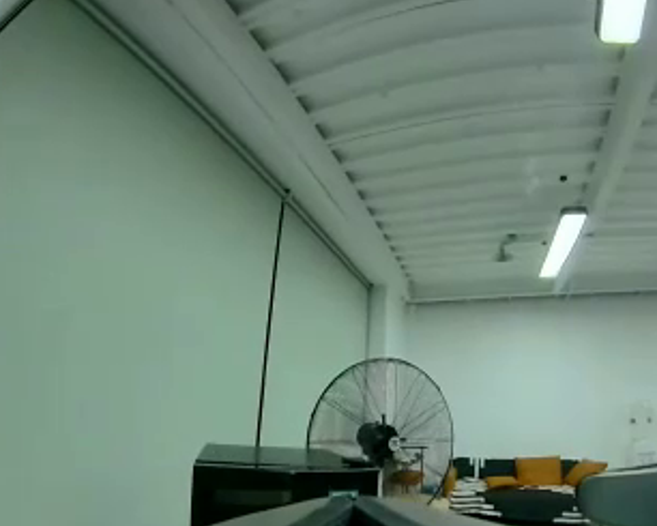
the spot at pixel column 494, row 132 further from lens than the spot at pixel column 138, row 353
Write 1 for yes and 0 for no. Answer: 1
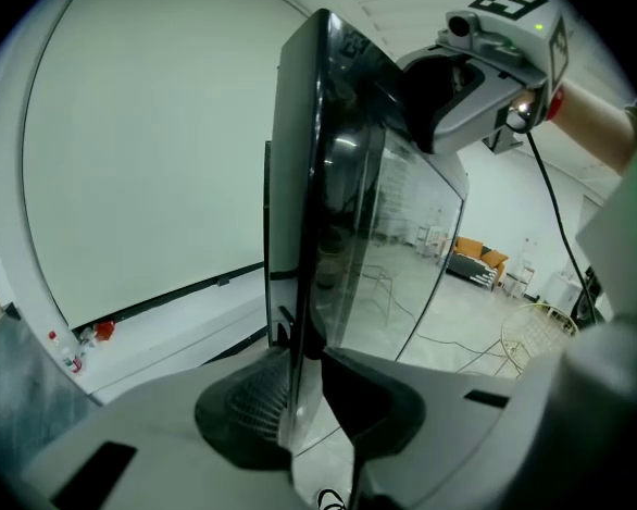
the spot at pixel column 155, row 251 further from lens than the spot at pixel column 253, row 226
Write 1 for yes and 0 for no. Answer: 0
